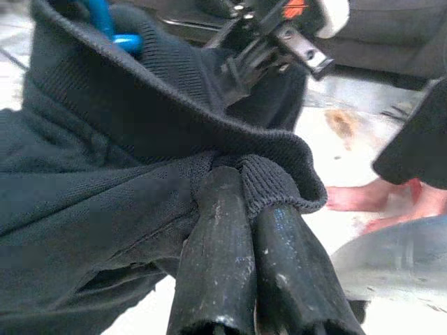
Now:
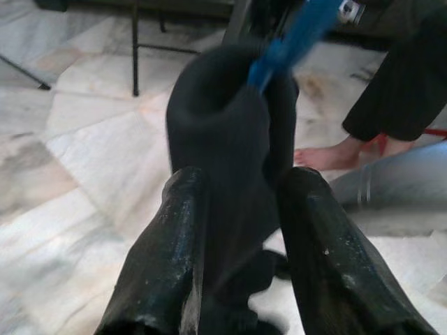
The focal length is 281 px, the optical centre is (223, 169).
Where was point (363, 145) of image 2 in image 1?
[394, 188]
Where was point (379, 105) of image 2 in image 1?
[414, 149]
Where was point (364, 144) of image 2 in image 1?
[394, 187]
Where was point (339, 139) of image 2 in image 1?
[368, 179]
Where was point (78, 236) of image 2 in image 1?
hidden
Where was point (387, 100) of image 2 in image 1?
[424, 144]
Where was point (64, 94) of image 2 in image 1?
hidden
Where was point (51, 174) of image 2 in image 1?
hidden
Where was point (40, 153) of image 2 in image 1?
hidden
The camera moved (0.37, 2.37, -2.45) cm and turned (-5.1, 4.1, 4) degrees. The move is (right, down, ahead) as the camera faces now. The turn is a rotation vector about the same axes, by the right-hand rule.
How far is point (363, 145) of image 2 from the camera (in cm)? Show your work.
In image 1: (394, 188)
Lens distortion: small
Corrected for the turn = (394, 188) rotated by (5.1, -4.1, -4) degrees = (368, 152)
Shift in y = 152 - 145 = 7 px, too small to triangulate
Estimated depth ≈ 94.9 cm
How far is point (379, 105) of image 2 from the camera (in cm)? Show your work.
In image 1: (414, 149)
Lens distortion: small
Corrected for the turn = (414, 149) rotated by (5.1, -4.1, -4) degrees = (385, 113)
Shift in y = 113 - 105 = 8 px, too small to triangulate
Estimated depth ≈ 70.6 cm
